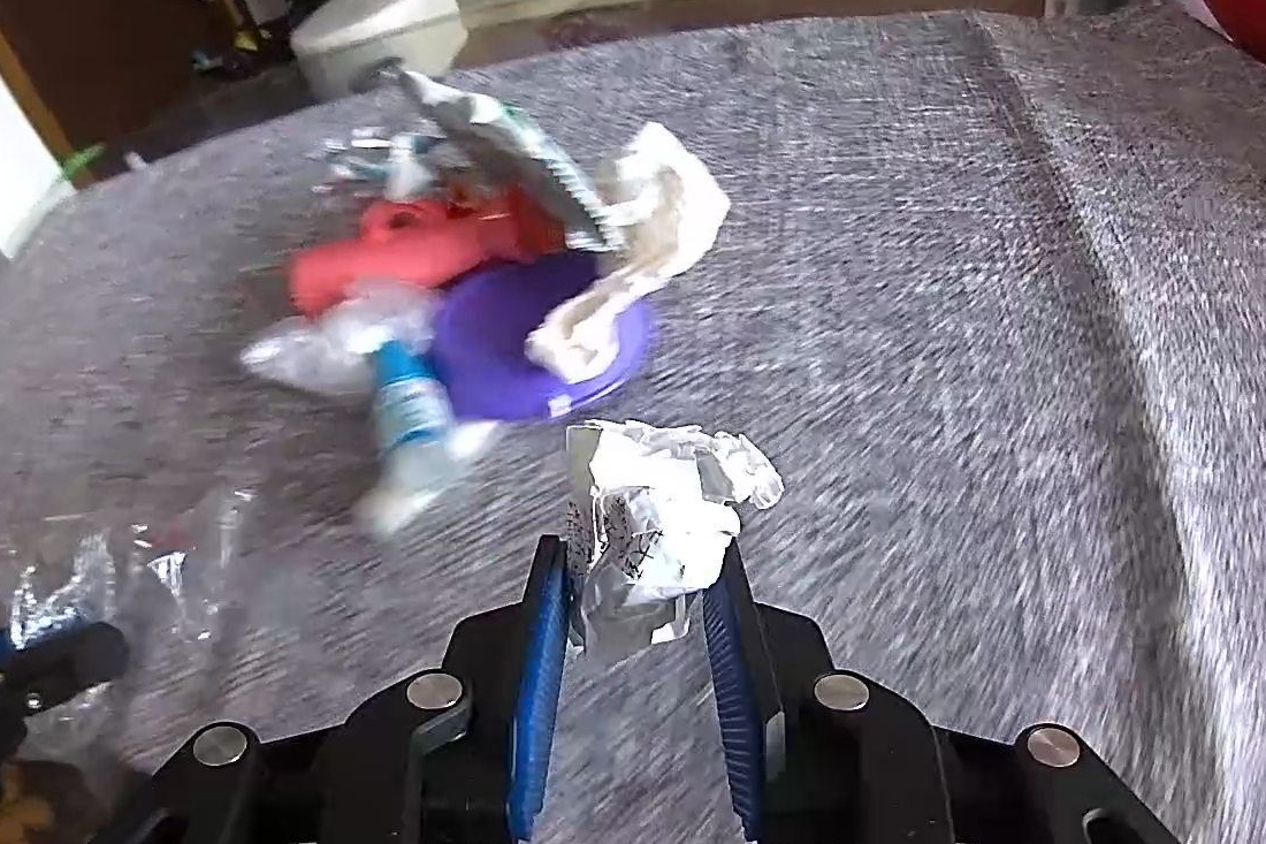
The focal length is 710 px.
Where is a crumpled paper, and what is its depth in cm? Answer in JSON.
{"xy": [661, 511], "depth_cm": 9.9}
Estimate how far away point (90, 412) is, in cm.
28.2
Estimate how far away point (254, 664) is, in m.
0.179
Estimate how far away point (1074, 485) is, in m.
0.159
